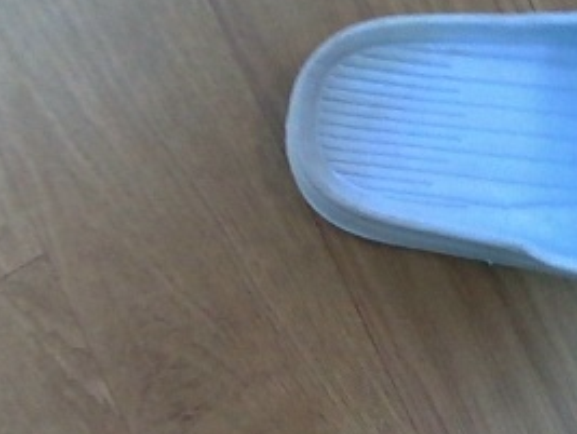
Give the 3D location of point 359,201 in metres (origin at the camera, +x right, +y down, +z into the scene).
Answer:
(0.026, -0.005, 0.320)

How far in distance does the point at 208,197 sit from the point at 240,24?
70 mm

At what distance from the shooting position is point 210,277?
1.159 feet

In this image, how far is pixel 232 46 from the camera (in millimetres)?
359

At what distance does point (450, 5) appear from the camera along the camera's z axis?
1.121 feet

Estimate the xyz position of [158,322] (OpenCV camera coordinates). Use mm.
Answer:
(-54, 44, 356)

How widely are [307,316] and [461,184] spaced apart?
0.261 ft

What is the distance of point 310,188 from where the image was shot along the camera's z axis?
335mm

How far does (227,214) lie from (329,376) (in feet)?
0.25

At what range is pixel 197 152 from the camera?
35.8 centimetres

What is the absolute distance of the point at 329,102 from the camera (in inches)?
12.97

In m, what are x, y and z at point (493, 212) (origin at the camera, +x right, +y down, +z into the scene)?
(0.074, -0.001, 0.315)

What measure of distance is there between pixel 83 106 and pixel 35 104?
2.2cm

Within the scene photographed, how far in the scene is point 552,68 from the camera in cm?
32.0

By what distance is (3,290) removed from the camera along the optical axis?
371 mm

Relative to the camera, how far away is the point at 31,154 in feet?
1.22

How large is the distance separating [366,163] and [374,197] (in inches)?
0.56

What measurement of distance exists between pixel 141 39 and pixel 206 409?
0.15 meters
